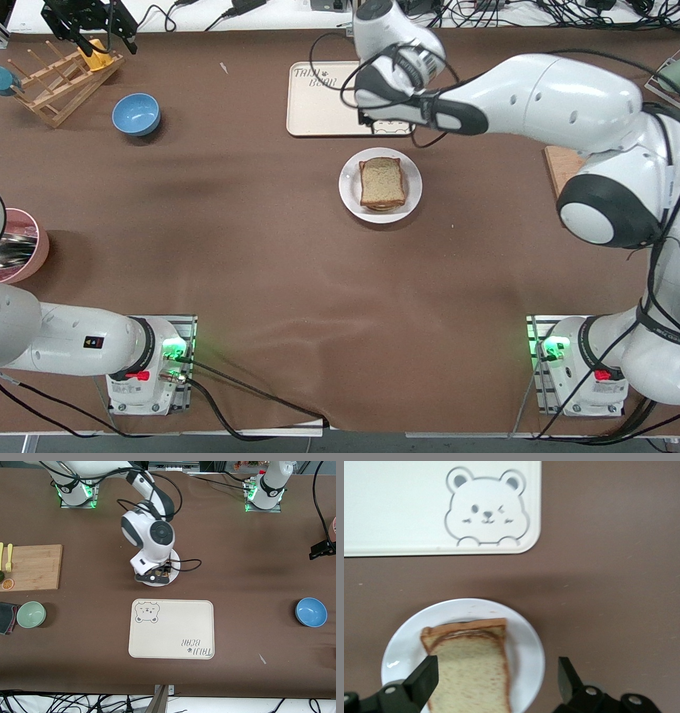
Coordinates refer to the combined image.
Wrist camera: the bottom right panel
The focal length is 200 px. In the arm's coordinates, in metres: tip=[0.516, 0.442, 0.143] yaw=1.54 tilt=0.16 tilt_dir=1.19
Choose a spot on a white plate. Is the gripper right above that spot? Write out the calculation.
White plate: at (525, 642)
Going straight down, the gripper lands at: (490, 615)
Error right in the image: about 0.049 m
Error up in the image: about -0.045 m
Image right, in the arm's axes = (cos(yaw), sin(yaw)) = (cos(1.54), sin(1.54)) = (0.031, 1.000)
Image up, in the arm's axes = (-sin(yaw), cos(yaw)) = (-1.000, 0.031)
Move = error right * image right + error up * image up = 0.049 * (0.031, 1.000) + (-0.045) * (-1.000, 0.031) = (0.047, 0.048) m
Target = tip + move = (0.516, 0.442) + (0.047, 0.048) = (0.563, 0.490) m
Length of the move = sqrt(0.047^2 + 0.048^2) = 0.067 m
Lined up (within 0.02 m)? 0.067 >= 0.02, so no
